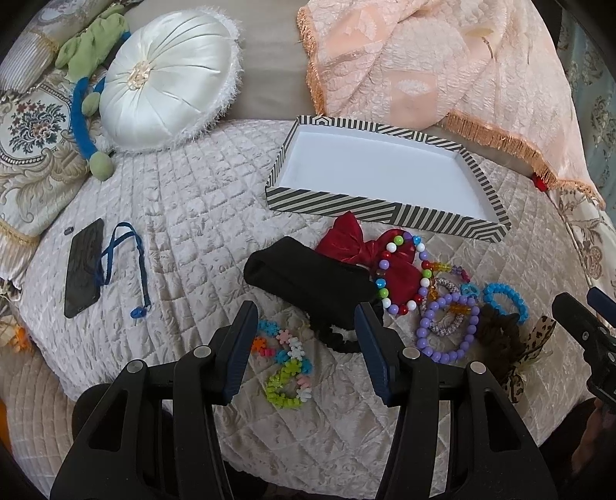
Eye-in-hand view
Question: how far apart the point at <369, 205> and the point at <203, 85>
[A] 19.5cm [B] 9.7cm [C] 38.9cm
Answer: [C] 38.9cm

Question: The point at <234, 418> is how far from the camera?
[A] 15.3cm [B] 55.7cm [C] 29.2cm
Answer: [A] 15.3cm

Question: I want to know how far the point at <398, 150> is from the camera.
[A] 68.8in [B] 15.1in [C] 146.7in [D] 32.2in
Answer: [B] 15.1in

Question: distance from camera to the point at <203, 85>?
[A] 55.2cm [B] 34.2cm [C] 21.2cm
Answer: [B] 34.2cm

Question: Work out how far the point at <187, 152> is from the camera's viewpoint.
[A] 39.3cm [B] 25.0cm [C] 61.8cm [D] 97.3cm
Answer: [A] 39.3cm

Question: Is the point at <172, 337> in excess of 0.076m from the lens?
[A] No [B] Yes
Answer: [B] Yes

